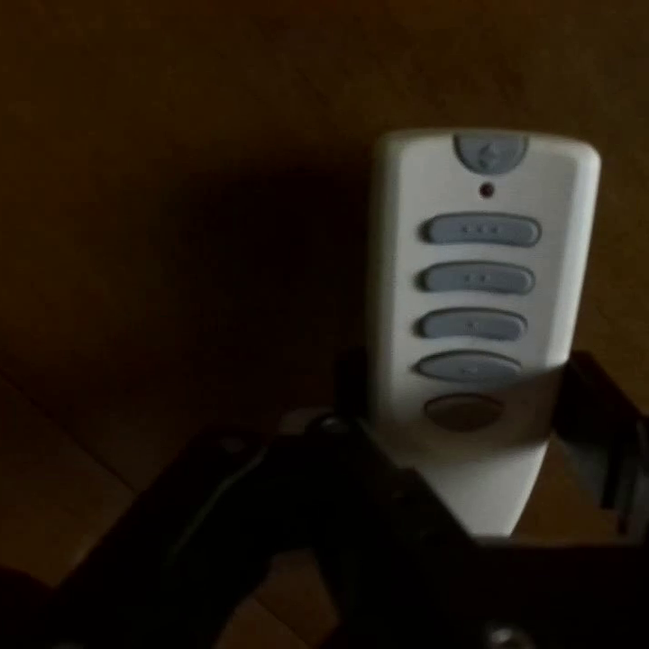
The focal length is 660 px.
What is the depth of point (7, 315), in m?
0.202
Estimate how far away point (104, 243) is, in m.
0.192
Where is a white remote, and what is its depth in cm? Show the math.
Position in the image: (482, 303)
Endpoints: (367, 318), (572, 343)
Size in the image = sqrt((572 - 367)^2 + (343 - 318)^2) = 207 px
Actual size ≈ 4.7 cm
Depth = focal length * actual size / size in the image = 660 * 4.7 / 207 = 15.0 cm
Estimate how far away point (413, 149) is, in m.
0.131
